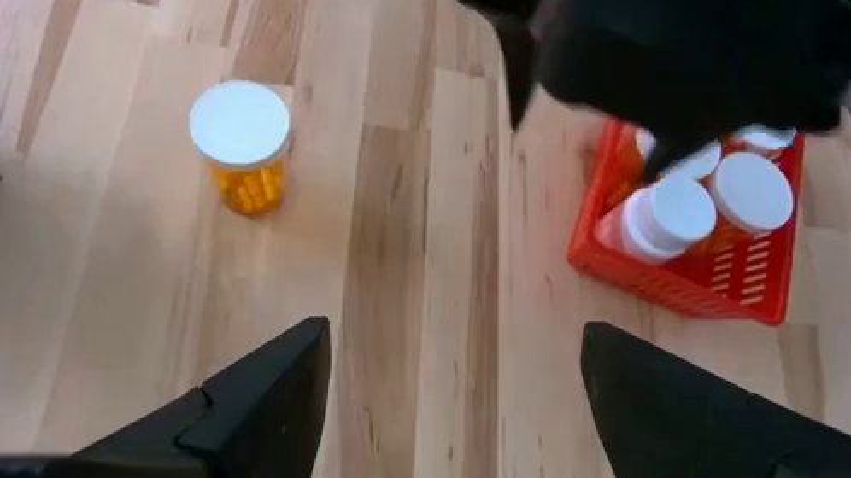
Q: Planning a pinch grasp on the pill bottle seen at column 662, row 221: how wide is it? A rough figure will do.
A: about 5 cm
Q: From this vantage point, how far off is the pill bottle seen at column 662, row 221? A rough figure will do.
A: about 27 cm
